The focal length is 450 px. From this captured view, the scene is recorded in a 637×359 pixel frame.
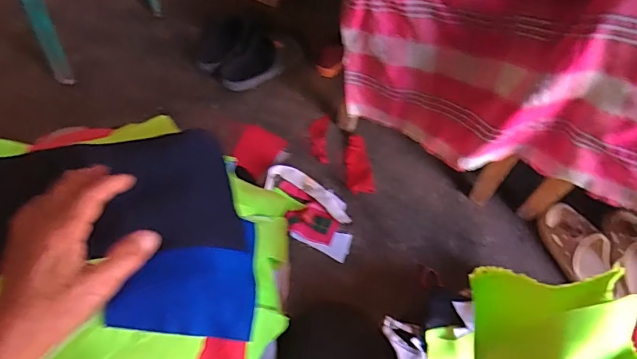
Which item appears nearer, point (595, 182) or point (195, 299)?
point (195, 299)

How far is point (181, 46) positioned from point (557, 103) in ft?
3.009

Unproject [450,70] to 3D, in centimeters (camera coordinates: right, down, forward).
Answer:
(22.6, -18.6, 76.5)

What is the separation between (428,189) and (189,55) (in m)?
0.694

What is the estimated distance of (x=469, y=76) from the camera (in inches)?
29.25

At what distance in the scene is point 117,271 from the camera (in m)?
0.326

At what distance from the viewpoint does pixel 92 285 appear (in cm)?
31.2

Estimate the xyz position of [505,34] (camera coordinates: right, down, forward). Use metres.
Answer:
(0.280, -0.216, 0.670)

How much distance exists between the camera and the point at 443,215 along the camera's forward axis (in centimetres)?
95.0

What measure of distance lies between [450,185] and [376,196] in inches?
6.71

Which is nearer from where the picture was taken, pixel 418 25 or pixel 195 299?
pixel 195 299

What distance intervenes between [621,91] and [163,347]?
594 mm

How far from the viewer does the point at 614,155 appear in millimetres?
615

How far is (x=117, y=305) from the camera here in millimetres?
343

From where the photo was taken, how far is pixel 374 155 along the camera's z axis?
3.441ft

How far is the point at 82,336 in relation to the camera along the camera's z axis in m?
0.332

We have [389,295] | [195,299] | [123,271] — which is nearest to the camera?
[123,271]

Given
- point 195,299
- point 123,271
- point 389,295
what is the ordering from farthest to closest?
point 389,295
point 195,299
point 123,271

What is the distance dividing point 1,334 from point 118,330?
0.079 meters

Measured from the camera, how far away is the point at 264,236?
438 mm

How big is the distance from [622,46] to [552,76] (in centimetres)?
8.8

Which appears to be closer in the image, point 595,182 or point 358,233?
point 595,182

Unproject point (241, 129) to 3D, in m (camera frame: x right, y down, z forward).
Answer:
(-0.181, -0.118, 1.057)
